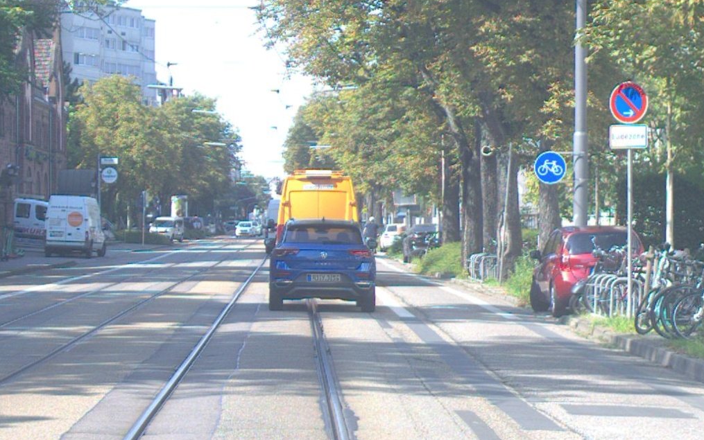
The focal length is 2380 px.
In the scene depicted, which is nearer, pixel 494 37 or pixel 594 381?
pixel 594 381

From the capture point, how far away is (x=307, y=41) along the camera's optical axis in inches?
3108

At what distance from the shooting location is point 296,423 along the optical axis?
17.9m

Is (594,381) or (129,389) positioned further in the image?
(594,381)

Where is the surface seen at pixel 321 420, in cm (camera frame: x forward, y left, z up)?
(1827, 23, -154)

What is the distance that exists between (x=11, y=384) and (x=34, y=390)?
1117 mm

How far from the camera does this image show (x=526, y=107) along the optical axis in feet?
187

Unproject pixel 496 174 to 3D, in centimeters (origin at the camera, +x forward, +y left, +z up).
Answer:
(6925, -421, 132)

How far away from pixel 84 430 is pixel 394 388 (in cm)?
524

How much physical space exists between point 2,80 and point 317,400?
159 ft

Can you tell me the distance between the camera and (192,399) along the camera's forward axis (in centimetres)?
2039

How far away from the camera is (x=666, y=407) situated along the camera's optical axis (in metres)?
20.8

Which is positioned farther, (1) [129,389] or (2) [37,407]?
(1) [129,389]

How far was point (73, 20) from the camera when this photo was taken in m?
74.8

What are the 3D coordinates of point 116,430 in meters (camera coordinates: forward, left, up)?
(17.28, 1.71, -1.53)

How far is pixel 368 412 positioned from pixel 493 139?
51.5 meters

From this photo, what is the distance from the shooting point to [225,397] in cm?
2059

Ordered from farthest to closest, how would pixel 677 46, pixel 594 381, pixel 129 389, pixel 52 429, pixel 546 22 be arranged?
pixel 546 22 > pixel 677 46 > pixel 594 381 > pixel 129 389 > pixel 52 429

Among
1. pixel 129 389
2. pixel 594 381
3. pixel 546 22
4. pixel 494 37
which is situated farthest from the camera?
pixel 494 37

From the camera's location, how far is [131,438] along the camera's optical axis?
16843 mm

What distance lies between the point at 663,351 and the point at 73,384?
9.79m

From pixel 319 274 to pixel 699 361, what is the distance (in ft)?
41.8

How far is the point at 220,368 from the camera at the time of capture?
24764 mm
